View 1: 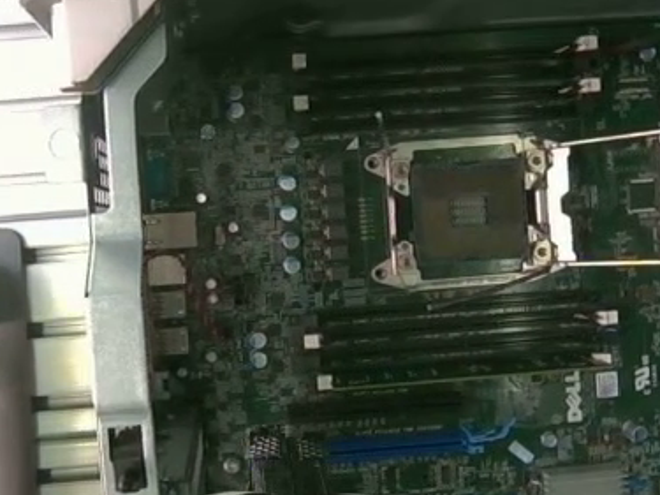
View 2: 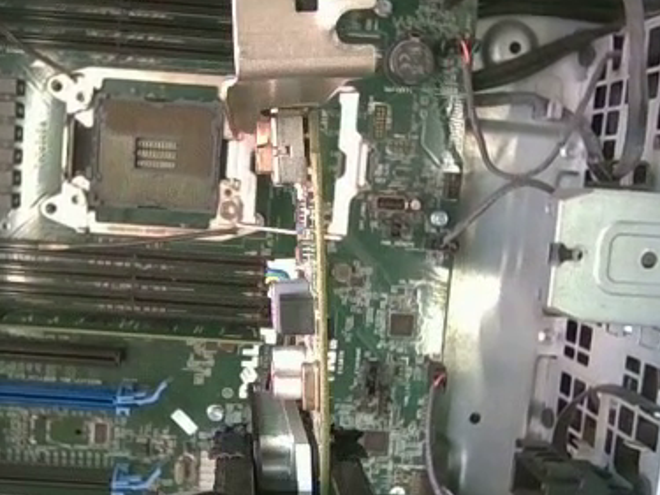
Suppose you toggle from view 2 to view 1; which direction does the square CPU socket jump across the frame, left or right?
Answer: right
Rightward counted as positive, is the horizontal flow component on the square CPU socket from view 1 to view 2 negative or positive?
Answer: negative
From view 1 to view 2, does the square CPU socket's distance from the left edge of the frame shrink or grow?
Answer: shrink
